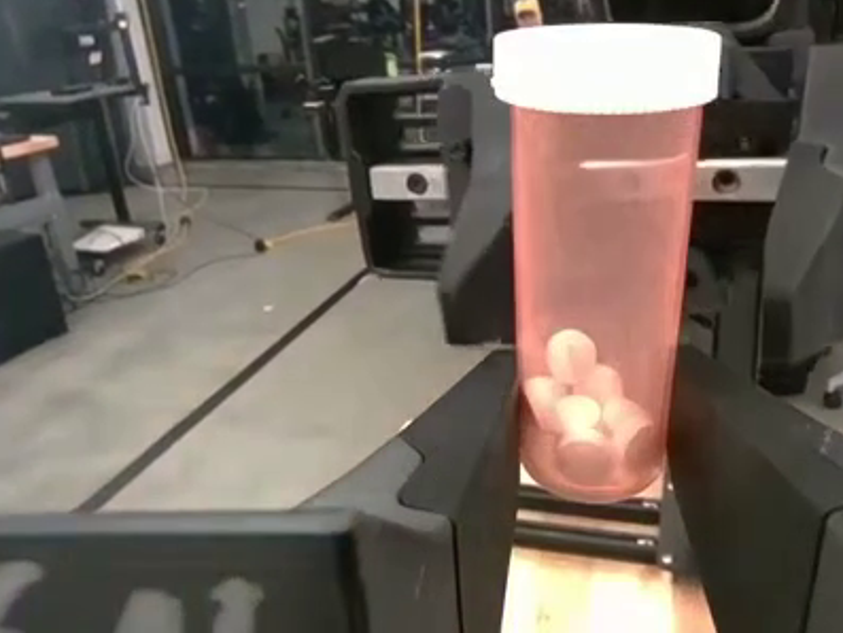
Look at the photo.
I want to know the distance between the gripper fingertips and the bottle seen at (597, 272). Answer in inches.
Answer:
1.2
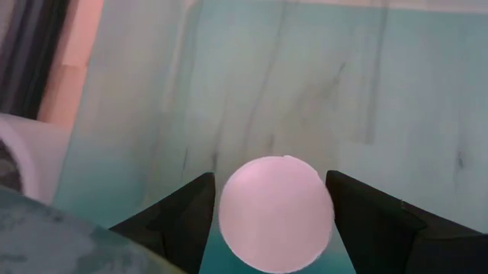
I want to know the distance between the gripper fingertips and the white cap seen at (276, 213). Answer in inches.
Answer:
0.7
